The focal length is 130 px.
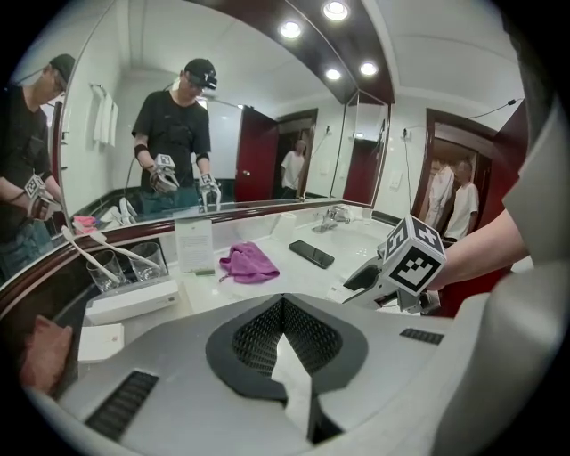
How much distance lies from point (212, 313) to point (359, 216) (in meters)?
1.256

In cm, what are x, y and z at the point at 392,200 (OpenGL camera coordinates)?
(101.7, 22.3, -101.2)

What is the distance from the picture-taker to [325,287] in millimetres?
342

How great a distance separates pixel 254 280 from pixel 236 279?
0.046 m

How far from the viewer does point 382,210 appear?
3.606 feet

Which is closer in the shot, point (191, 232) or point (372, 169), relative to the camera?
point (191, 232)

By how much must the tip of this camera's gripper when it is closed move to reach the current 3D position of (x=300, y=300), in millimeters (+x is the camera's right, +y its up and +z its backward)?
(7, -3, 19)

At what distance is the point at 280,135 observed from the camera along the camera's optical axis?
1.792 m

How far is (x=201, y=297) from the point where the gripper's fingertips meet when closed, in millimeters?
259

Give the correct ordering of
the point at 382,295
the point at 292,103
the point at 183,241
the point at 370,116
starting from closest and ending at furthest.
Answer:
the point at 382,295
the point at 183,241
the point at 370,116
the point at 292,103

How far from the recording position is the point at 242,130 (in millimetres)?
1375

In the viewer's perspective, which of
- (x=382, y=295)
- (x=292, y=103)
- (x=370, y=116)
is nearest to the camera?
(x=382, y=295)

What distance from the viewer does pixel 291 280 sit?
356mm

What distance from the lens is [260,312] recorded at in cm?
7.4

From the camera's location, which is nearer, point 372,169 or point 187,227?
point 187,227

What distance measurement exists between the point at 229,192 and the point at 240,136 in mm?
1344

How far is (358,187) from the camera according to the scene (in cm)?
113.6

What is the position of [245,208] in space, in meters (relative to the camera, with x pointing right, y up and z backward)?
(-0.125, 0.058, -0.463)

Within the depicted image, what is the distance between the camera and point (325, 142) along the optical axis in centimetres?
133.8

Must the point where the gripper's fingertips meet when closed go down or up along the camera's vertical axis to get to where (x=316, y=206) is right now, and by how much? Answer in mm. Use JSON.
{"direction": "up", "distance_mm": 169}

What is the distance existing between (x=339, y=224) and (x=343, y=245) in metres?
0.324

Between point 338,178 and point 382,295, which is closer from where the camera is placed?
point 382,295

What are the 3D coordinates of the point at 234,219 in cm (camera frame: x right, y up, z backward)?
(-15.3, 1.9, -43.2)

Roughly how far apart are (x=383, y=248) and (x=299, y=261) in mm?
287

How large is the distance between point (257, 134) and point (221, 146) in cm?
66.7

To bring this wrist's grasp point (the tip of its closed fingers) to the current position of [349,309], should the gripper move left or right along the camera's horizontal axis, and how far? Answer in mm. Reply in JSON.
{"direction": "right", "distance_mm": 34}

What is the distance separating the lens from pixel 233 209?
432mm
